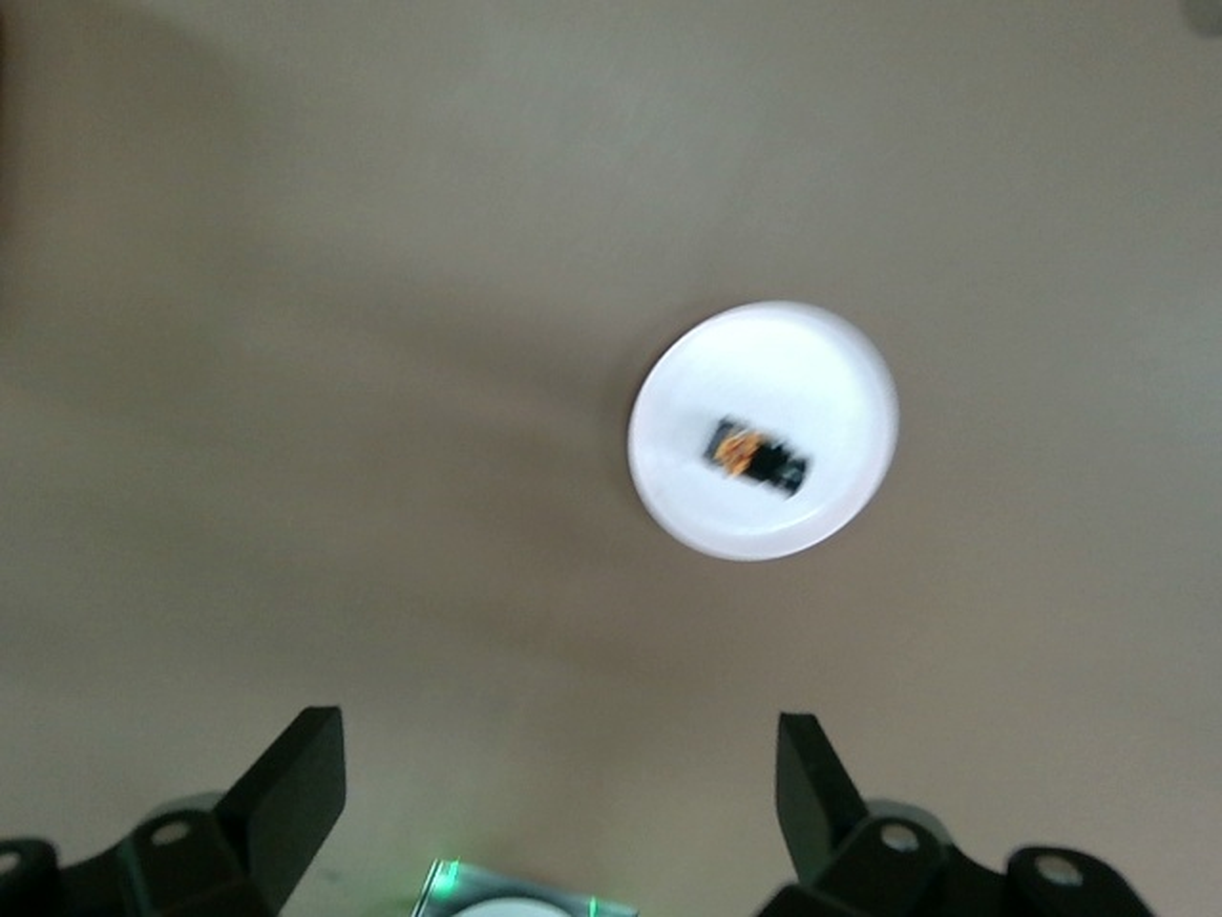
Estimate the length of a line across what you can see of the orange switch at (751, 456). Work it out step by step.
Physical size ~ 7.5 cm
Edges: (710, 439), (803, 479)
Size in the image = sqrt((803 - 710)**2 + (479 - 439)**2) = 101 px
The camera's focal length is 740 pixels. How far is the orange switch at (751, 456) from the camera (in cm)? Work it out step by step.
Depth = focal length * physical size / size in the image = 740 * 7.5 / 101 = 55.0 cm
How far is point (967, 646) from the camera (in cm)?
59.7
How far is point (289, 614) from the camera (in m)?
0.568
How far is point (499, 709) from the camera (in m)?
0.601
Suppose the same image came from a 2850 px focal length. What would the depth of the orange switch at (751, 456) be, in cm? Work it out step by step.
Depth = focal length * physical size / size in the image = 2850 * 7.5 / 101 = 211.6 cm
